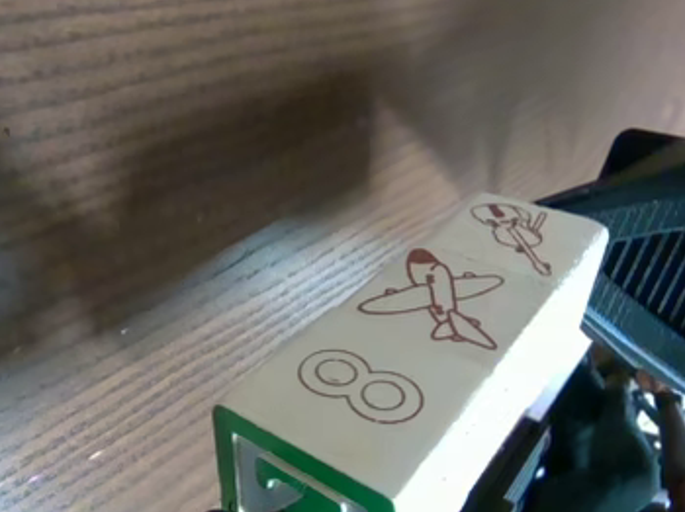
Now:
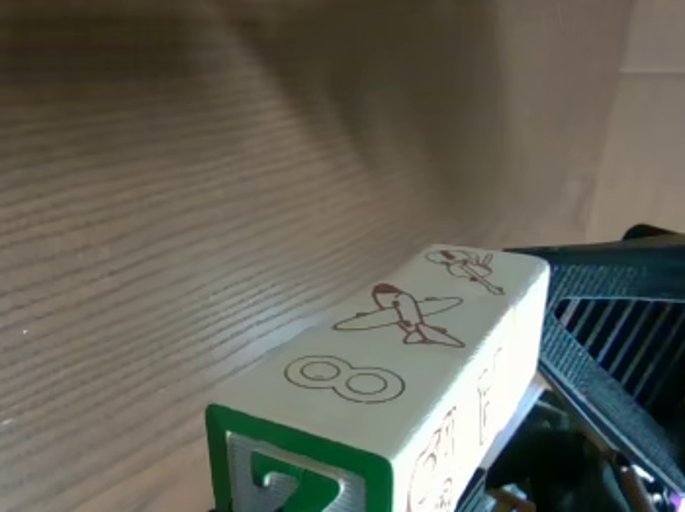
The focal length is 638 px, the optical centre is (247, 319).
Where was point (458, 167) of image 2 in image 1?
[583, 89]
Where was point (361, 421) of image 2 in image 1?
moved
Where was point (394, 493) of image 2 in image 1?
moved
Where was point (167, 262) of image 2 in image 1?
[296, 220]
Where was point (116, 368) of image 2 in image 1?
[227, 364]
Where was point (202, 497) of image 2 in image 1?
hidden
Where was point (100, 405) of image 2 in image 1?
[206, 414]
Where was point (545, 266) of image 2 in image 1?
moved
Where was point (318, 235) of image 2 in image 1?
[449, 176]
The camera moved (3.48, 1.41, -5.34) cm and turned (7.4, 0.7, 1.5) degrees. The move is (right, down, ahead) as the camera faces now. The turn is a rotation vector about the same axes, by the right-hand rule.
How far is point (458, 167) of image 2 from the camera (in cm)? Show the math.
Same point in image 1: (583, 89)
Lens distortion: small
Corrected for the turn = (583, 89) rotated by (-7.4, -0.7, -1.5) degrees = (556, 171)
Shift in x = 556 − 458 = 98 px
Pixels from centre = 556 − 247 = 309 px
Depth = (focal length × move right − pixels from centre × move ahead) / shift = (638 × 3.48 − 309 × (-5.34)) / 98 = (2220.24 − (-1650.06)) / 98 = 3870.3 / 98 = 39.5 cm
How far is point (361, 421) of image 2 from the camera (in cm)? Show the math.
Same point in image 1: it moved, so can't triangulate
Depth ≈ 9.3 cm
